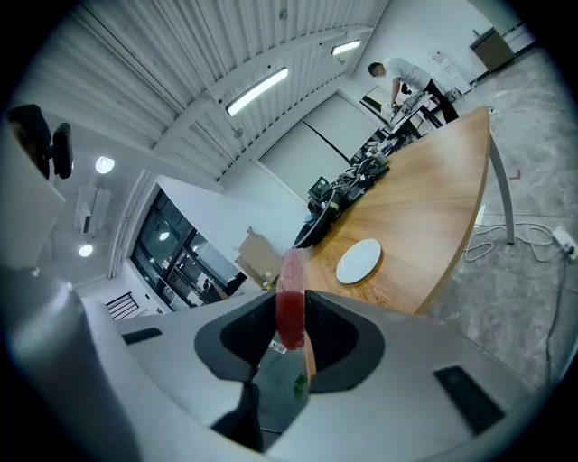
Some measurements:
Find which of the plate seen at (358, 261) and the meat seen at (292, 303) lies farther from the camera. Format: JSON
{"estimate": "plate"}
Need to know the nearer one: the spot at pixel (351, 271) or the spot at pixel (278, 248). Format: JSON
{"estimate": "spot at pixel (351, 271)"}
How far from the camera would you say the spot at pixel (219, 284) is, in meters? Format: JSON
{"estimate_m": 3.74}
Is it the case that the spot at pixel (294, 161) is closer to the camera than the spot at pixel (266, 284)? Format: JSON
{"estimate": false}
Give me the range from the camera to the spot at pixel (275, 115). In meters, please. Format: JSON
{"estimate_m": 2.92}
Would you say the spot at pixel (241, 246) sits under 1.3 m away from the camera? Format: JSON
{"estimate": false}
